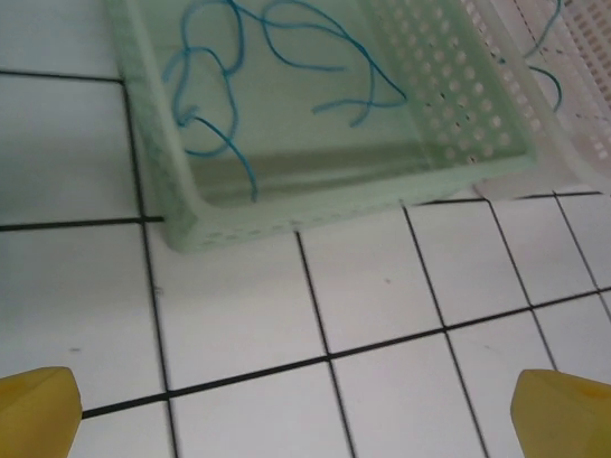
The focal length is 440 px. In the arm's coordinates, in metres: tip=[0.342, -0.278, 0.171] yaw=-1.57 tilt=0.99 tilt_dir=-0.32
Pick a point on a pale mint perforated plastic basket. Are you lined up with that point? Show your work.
Pale mint perforated plastic basket: at (462, 130)
Where the gripper would land if it went straight down: (159, 420)
Offset right in the picture ~ 0.204 m
Offset up in the picture ~ 0.216 m
Picture right, in the arm's axes = (cos(yaw), sin(yaw)) = (cos(-1.57), sin(-1.57)) = (0.001, -1.000)
Picture up, in the arm's axes = (-sin(yaw), cos(yaw)) = (1.000, 0.001)
Move = offset right * picture right + offset up * picture up = 0.204 * (0.001, -1.000) + 0.216 * (1.000, 0.001) = (0.216, -0.204) m
Goal = tip + move = (0.342, -0.278) + (0.216, -0.204) = (0.558, -0.482) m
Length of the move = sqrt(0.216**2 + (-0.204)**2) = 0.297 m
Lined up (within 0.02 m)? 0.297 >= 0.02, so no
